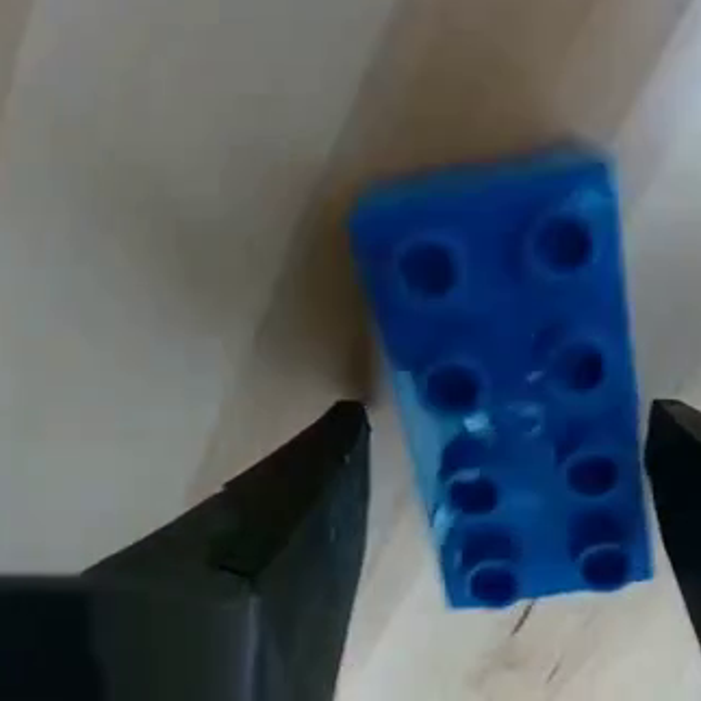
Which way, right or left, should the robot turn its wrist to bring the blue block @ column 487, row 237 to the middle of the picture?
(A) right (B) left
A
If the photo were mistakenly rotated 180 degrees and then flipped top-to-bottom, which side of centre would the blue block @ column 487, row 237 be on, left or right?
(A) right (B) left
B
